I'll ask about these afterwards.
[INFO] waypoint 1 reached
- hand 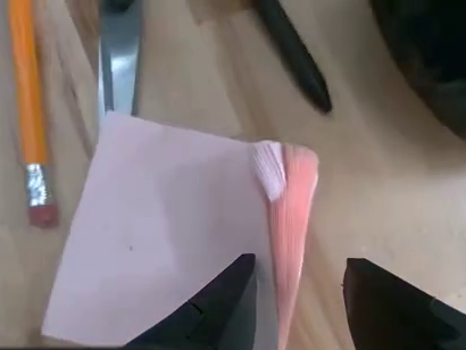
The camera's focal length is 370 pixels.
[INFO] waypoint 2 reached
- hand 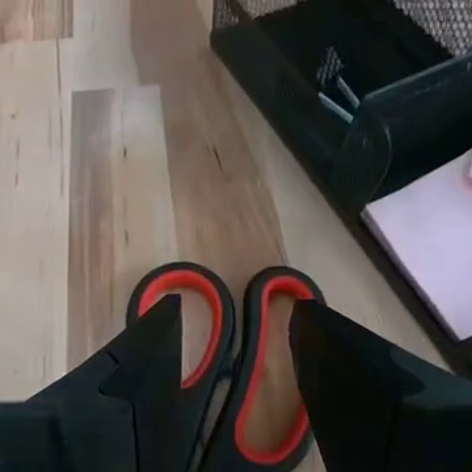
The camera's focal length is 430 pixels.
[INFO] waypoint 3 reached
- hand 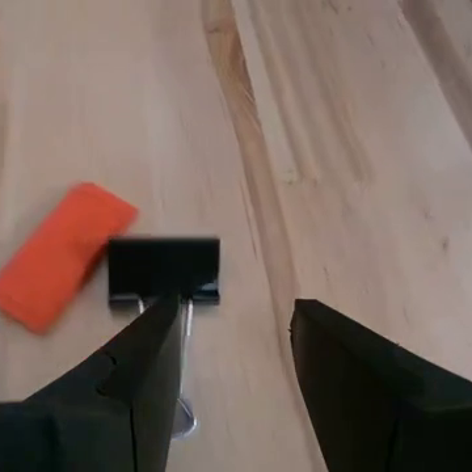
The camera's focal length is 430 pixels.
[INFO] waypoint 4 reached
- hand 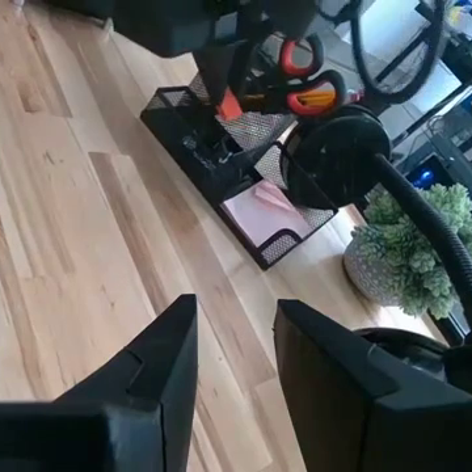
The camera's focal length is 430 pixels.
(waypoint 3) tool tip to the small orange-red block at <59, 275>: 5.3 cm
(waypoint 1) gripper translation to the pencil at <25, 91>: 9.8 cm left, then 4.7 cm up, then 3.9 cm forward
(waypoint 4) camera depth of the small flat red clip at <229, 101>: 38.6 cm
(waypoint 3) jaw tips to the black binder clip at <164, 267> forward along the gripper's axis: 1.5 cm
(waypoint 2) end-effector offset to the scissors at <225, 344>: 0.3 cm left, then 3.0 cm down, then 2.7 cm forward
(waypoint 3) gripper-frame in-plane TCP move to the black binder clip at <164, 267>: 2.1 cm left, then 0.5 cm up
